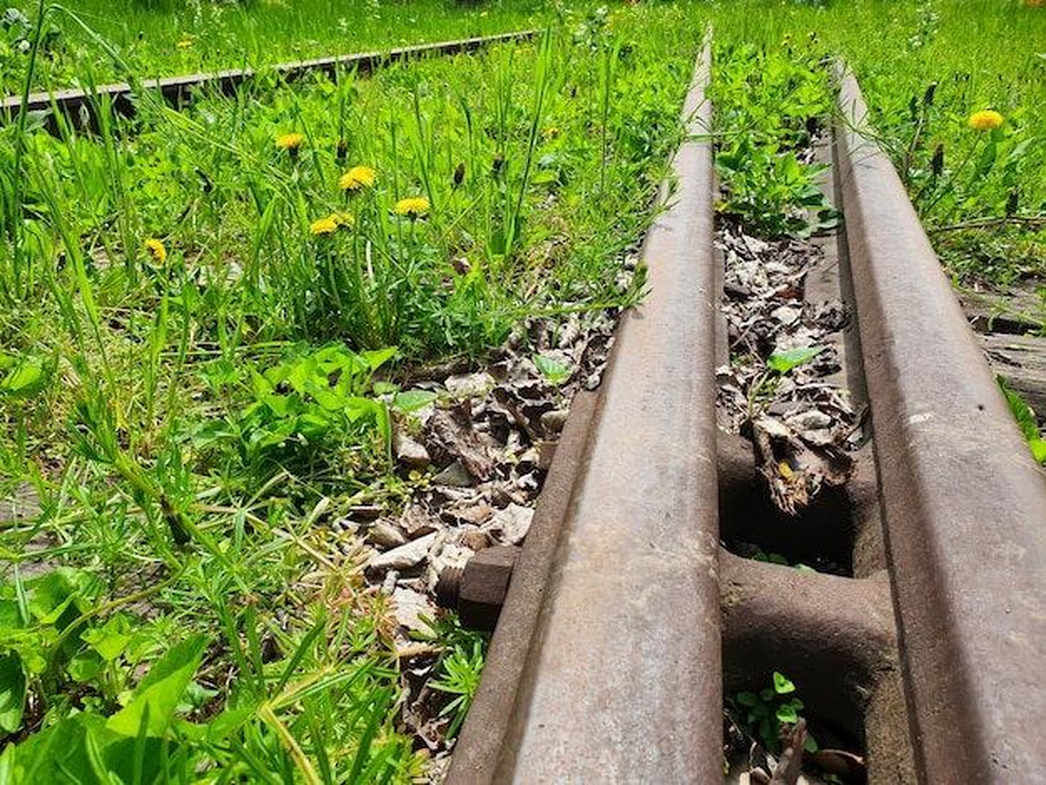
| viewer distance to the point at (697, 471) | 55.9 cm |
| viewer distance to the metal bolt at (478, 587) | 55.6 cm |
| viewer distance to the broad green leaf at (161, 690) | 46.1 cm |
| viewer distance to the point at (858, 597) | 53.4 cm |
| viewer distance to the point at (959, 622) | 47.9 cm |
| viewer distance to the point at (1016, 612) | 47.6 cm |
